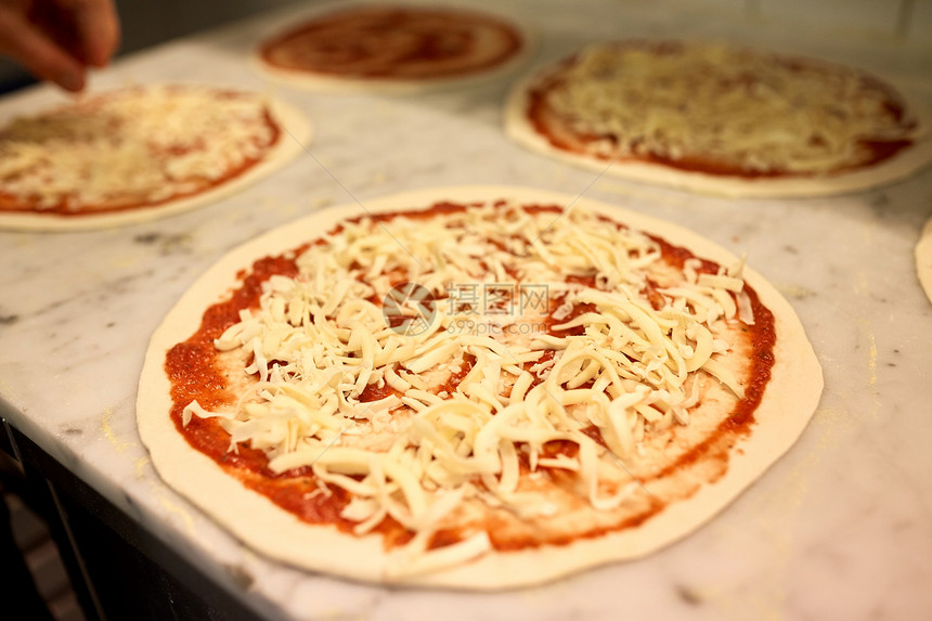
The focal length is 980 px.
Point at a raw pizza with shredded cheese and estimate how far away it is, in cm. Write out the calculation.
Position in the image: (474, 387)
Endpoints: (138, 403), (820, 371)
Apparent size = sqrt((820 - 138)^2 + (403 - 371)^2) = 683 px
Actual size ≈ 31.0 cm
Depth = focal length * actual size / apparent size = 980 * 31.0 / 683 = 44.5 cm
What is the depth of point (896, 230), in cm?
56.5
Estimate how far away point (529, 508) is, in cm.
38.8
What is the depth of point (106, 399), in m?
0.464
